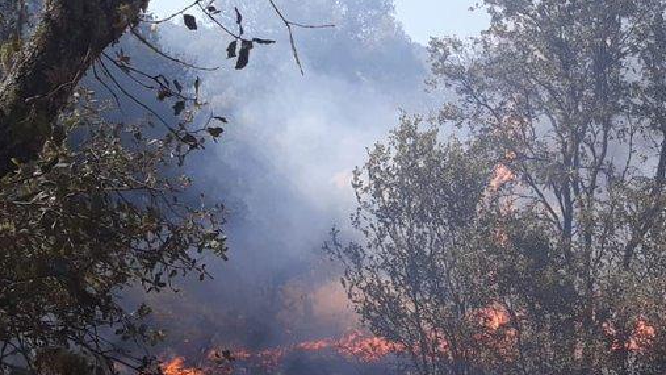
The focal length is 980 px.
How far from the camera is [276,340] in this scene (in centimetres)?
3327

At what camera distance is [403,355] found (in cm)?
2351

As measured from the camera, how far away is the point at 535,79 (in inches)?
1034

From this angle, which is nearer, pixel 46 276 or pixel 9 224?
pixel 9 224

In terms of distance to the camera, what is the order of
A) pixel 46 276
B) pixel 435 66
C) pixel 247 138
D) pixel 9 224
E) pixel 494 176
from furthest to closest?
pixel 247 138
pixel 435 66
pixel 494 176
pixel 46 276
pixel 9 224

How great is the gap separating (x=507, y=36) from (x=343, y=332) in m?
11.8

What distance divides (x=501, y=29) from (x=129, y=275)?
71.4ft

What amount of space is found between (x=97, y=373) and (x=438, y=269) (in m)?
16.1

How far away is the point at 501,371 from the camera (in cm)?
1947

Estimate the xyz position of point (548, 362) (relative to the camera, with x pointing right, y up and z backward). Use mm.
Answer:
(4242, -3446, -18722)

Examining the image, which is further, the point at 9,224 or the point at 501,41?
the point at 501,41

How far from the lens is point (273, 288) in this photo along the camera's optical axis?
37145 millimetres

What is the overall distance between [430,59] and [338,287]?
38.2 ft

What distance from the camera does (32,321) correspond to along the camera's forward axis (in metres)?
5.99

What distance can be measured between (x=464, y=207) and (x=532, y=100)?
6.64 meters

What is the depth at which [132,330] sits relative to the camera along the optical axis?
6966mm

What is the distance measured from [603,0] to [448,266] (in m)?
9.12

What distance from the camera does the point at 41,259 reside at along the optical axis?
4825 mm

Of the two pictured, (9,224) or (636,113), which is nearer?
(9,224)

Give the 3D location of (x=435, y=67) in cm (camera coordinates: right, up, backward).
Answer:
(300, 344, -2830)

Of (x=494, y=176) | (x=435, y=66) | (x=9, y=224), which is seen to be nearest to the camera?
(x=9, y=224)

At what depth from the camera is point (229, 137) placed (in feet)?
160

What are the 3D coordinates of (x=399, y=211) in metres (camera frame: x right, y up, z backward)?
(1.48, -0.52, -21.31)
